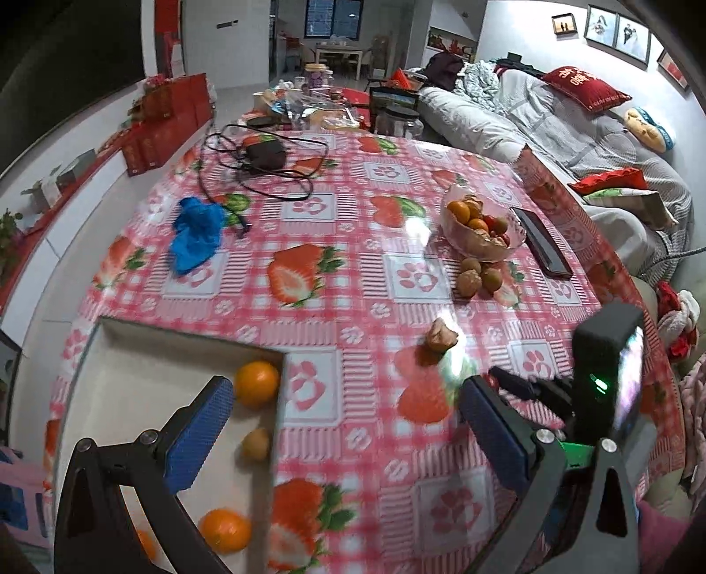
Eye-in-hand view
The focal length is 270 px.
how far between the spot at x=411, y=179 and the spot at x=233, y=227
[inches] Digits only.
11.9

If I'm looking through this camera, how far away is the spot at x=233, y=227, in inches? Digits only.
12.5

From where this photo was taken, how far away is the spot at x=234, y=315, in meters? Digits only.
0.245

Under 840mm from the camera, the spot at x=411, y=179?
Yes

